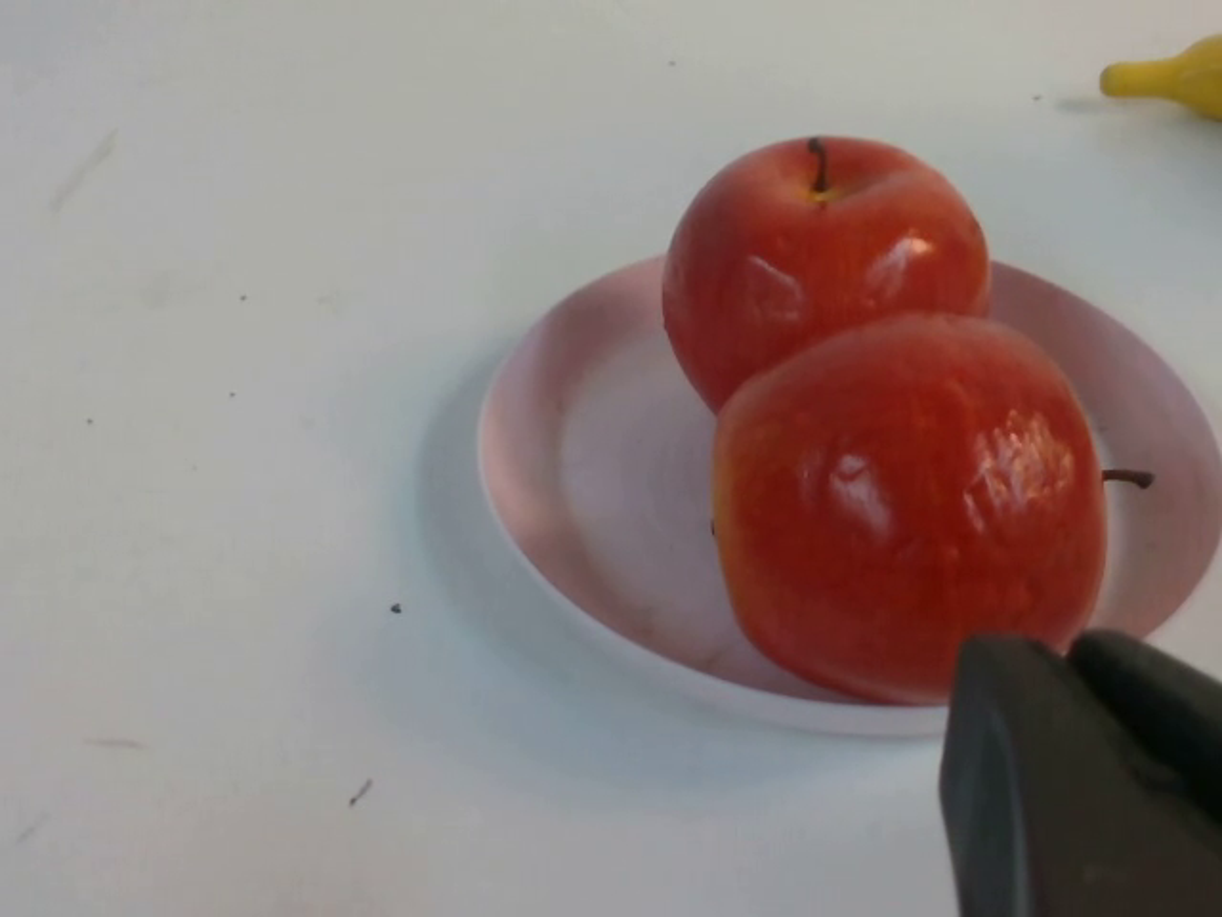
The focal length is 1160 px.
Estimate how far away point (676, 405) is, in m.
0.333
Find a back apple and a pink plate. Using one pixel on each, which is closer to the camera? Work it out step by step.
Back apple: at (816, 237), depth ≈ 26.3 cm
Pink plate: at (596, 430), depth ≈ 32.5 cm
Depths: 26.3 < 32.5
Closer: back apple
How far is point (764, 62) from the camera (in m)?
0.506
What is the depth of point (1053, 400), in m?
0.214
